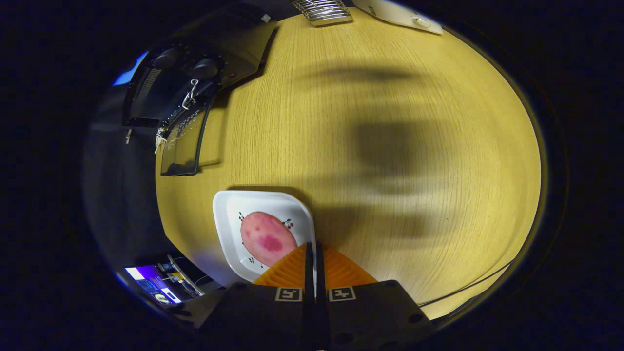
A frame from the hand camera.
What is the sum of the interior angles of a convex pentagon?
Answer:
The interior angles of a convex pentagon add up to 540 degrees.
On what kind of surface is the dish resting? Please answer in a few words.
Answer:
A light wood-grain tabletop
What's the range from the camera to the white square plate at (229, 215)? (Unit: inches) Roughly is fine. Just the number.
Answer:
7
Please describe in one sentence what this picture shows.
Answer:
A fisheye view from a gripper with orange fingers shows a pink oval object with darker spots on a white square dish, with dark equipment to the left and a glowing screen at the lower left.
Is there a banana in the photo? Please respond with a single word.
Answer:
No
